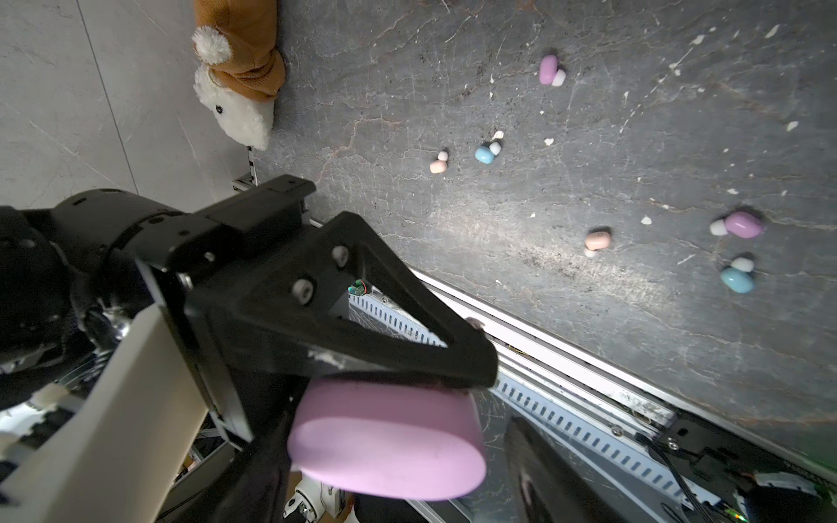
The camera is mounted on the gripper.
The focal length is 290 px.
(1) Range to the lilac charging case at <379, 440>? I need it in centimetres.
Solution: Somewhere near 7.8 centimetres.
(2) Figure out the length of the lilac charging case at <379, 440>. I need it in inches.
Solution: I make the lilac charging case at <379, 440> about 2.1 inches.
